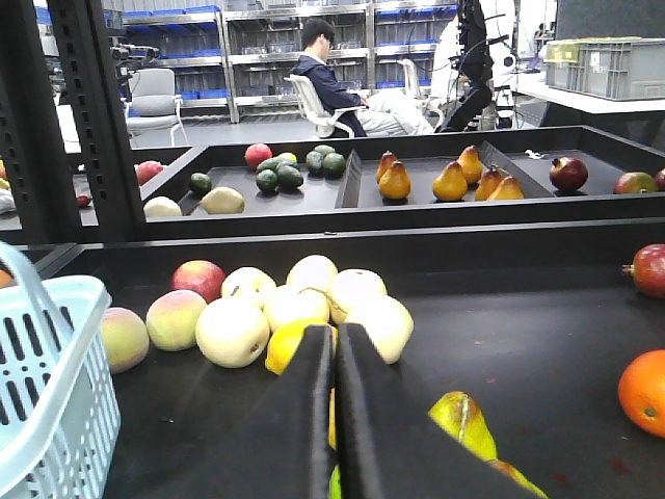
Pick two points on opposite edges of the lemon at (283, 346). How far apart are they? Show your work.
True size ≈ 7.2 cm
Edge pixels: (265, 365), (311, 318)
Size in pixels = √((311 - 265)² + (365 - 318)²) = 66 px
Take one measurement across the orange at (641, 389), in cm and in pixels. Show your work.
True size ≈ 6.5 cm
Edge pixels: (641, 355), (641, 427)
Size in pixels = 427 - 355 = 72 px
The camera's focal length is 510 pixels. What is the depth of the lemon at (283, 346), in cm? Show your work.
Depth = focal length · true size / size in pixels = 510 · 7.2 / 66 = 55.6 cm
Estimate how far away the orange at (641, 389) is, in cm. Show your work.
Depth = focal length · true size / size in pixels = 510 · 6.5 / 72 = 46.0 cm
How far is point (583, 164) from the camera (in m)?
1.14
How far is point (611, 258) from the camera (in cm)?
81.2
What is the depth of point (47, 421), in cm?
33.9
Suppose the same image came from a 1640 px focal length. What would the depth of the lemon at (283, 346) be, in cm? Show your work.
Depth = focal length · true size / size in pixels = 1640 · 7.2 / 66 = 178.9 cm
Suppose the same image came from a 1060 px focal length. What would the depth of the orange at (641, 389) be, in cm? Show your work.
Depth = focal length · true size / size in pixels = 1060 · 6.5 / 72 = 95.7 cm
